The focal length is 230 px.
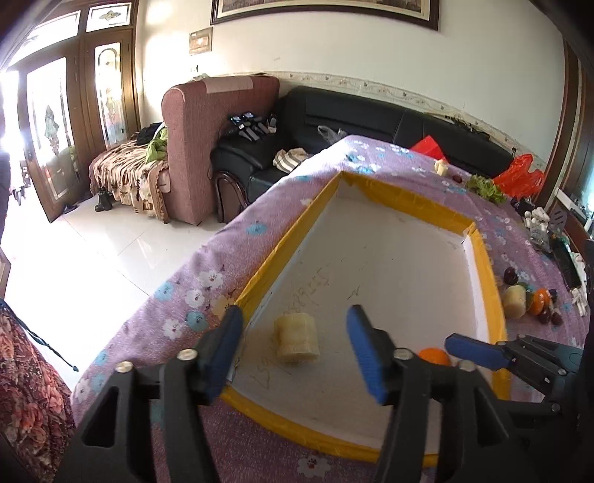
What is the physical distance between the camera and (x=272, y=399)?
132 mm

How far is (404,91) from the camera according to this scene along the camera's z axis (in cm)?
118.8

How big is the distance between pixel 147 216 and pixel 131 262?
47.3cm

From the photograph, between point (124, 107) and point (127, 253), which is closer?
point (127, 253)

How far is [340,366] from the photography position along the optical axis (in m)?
0.154

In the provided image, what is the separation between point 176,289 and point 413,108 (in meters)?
1.760

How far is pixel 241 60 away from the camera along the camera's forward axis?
1.425 metres

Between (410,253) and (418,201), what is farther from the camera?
(418,201)

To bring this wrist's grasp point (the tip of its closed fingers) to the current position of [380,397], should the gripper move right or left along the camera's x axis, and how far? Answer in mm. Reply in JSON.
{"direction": "right", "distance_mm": 30}

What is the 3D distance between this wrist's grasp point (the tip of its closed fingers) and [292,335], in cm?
2.6

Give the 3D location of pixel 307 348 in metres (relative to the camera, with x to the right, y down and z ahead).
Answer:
(0.008, 0.064, 0.138)

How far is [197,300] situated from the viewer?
0.179 m

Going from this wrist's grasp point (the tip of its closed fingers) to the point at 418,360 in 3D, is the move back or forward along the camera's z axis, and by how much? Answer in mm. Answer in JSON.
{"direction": "back", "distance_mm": 60}

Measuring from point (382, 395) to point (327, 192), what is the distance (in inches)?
10.17

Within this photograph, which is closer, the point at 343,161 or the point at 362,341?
the point at 362,341

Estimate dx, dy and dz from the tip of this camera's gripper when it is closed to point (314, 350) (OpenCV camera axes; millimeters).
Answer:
(13, 31, 10)

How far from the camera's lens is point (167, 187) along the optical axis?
1.225 m

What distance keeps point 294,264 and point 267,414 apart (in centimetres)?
14.5

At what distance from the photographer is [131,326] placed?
0.152m

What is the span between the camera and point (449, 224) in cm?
28.5

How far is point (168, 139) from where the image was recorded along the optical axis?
3.263 feet

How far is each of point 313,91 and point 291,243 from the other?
1.537 metres

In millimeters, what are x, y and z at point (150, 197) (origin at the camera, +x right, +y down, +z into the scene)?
(-988, -359, 1295)

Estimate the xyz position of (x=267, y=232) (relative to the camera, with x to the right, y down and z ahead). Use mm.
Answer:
(-31, -20, 252)

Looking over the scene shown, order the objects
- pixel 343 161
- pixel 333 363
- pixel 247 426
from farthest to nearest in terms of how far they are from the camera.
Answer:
1. pixel 343 161
2. pixel 333 363
3. pixel 247 426

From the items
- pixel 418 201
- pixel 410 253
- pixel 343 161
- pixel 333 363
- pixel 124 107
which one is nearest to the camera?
pixel 333 363

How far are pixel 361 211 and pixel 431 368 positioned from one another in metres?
0.266
